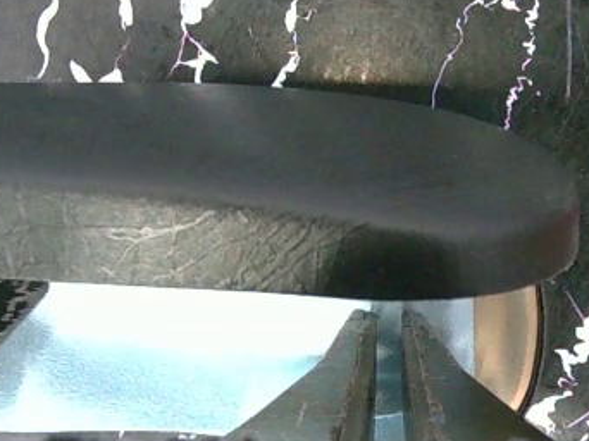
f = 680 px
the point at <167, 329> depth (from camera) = 164 millimetres.
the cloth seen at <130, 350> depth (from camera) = 169 millimetres.
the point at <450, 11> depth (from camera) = 135 millimetres.
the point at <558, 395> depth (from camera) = 141 millimetres.
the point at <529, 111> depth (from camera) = 133 millimetres.
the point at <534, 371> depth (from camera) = 142 millimetres.
